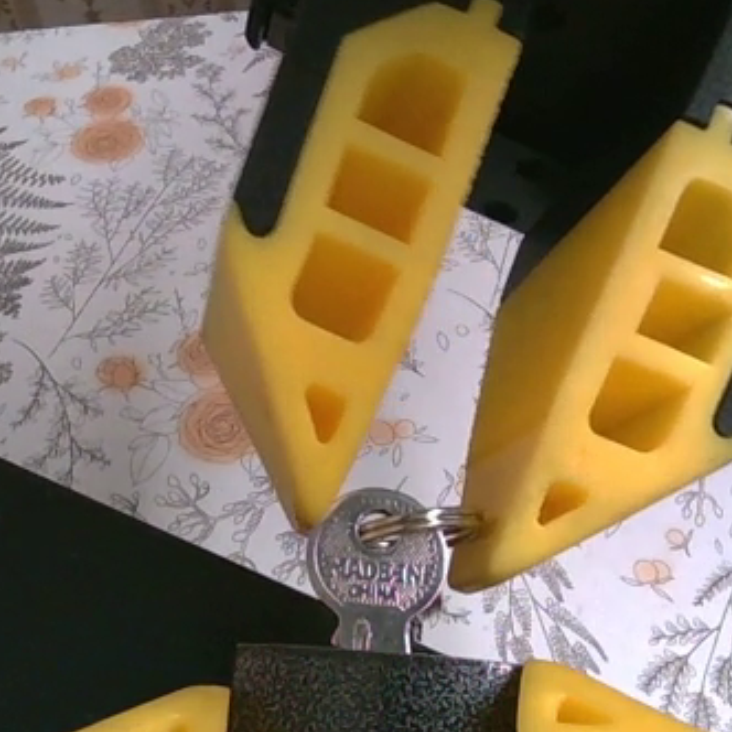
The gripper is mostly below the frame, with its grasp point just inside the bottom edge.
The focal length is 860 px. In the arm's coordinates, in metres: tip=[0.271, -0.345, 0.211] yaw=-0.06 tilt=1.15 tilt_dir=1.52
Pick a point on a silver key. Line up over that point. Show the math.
Silver key: pixel (380, 583)
Spot straight below the gripper: (363, 721)
Gap right in the image ~ 0.002 m
Gap up in the image ~ 0.014 m
Image right, in the arm's axes = (cos(yaw), sin(yaw)) = (cos(-0.06), sin(-0.06)) = (0.998, -0.060)
Image up, in the arm's axes = (-sin(yaw), cos(yaw)) = (0.060, 0.998)
Move = gap right * image right + gap up * image up = 0.002 * (0.998, -0.060) + 0.014 * (0.060, 0.998) = (0.003, 0.014) m
Target = tip + move = (0.271, -0.345) + (0.003, 0.014) = (0.274, -0.331) m
Distance to move = sqrt(0.003**2 + 0.014**2) = 0.014 m
Lined up to begin with (within 0.02 m)? 0.014 < 0.02, so yes
